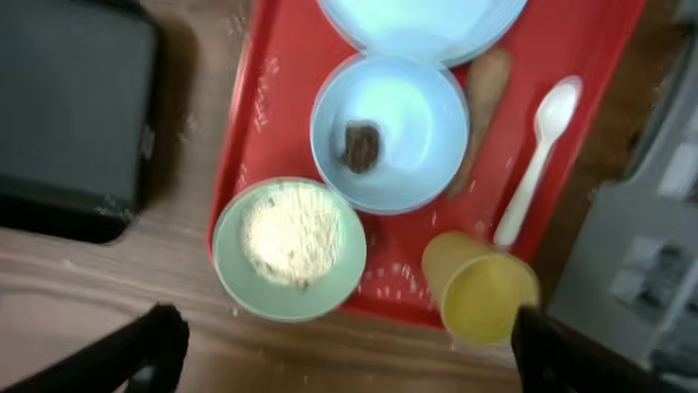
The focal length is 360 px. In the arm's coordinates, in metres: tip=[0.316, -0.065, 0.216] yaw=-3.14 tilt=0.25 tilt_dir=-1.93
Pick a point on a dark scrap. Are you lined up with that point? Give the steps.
Dark scrap: pixel (362, 146)
Spot straight below the gripper: (327, 189)
Offset right in the image ~ 0.030 m
Offset up in the image ~ 0.030 m
Image right, in the arm's axes = (cos(yaw), sin(yaw)) = (cos(-3.14), sin(-3.14)) = (-1.000, -0.002)
Image up, in the arm's axes = (-sin(yaw), cos(yaw)) = (0.002, -1.000)
Move = offset right * image right + offset up * image up = 0.030 * (-1.000, -0.002) + 0.030 * (0.002, -1.000) = (-0.030, -0.030) m
Target = tip + move = (0.316, -0.065) + (-0.030, -0.030) = (0.286, -0.095) m
Length of the move = sqrt((-0.030)**2 + (-0.030)**2) = 0.042 m
Lined up (within 0.02 m)? 0.042 >= 0.02, so no
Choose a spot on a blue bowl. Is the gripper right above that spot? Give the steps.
Blue bowl: pixel (420, 109)
Spot straight below the gripper: (327, 189)
Offset right in the image ~ 0.078 m
Offset up in the image ~ 0.061 m
Image right, in the arm's axes = (cos(yaw), sin(yaw)) = (cos(-3.14), sin(-3.14)) = (-1.000, -0.002)
Image up, in the arm's axes = (-sin(yaw), cos(yaw)) = (0.002, -1.000)
Move = offset right * image right + offset up * image up = 0.078 * (-1.000, -0.002) + 0.061 * (0.002, -1.000) = (-0.078, -0.061) m
Target = tip + move = (0.316, -0.065) + (-0.078, -0.061) = (0.238, -0.126) m
Length of the move = sqrt((-0.078)**2 + (-0.061)**2) = 0.099 m
Lined up (within 0.02 m)? 0.099 >= 0.02, so no
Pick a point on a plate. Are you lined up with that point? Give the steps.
Plate: pixel (420, 22)
Spot straight below the gripper: (327, 189)
Offset right in the image ~ 0.077 m
Offset up in the image ~ 0.130 m
Image right, in the arm's axes = (cos(yaw), sin(yaw)) = (cos(-3.14), sin(-3.14)) = (-1.000, -0.002)
Image up, in the arm's axes = (-sin(yaw), cos(yaw)) = (0.002, -1.000)
Move = offset right * image right + offset up * image up = 0.077 * (-1.000, -0.002) + 0.130 * (0.002, -1.000) = (-0.077, -0.130) m
Target = tip + move = (0.316, -0.065) + (-0.077, -0.130) = (0.239, -0.195) m
Length of the move = sqrt((-0.077)**2 + (-0.130)**2) = 0.151 m
Lined up (within 0.02 m)? 0.151 >= 0.02, so no
